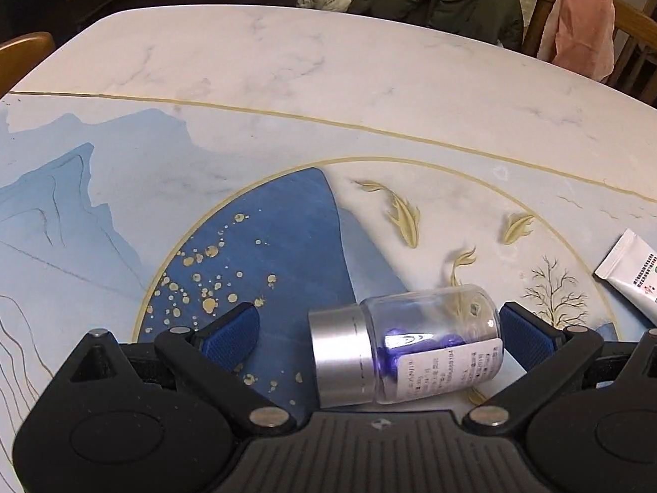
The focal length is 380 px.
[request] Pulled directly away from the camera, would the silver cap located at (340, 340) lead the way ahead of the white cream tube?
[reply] no
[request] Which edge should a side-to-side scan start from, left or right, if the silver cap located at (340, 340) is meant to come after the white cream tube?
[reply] right
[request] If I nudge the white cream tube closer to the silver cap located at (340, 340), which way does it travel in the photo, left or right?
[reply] left
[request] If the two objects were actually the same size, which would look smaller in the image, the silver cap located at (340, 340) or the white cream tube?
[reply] the white cream tube
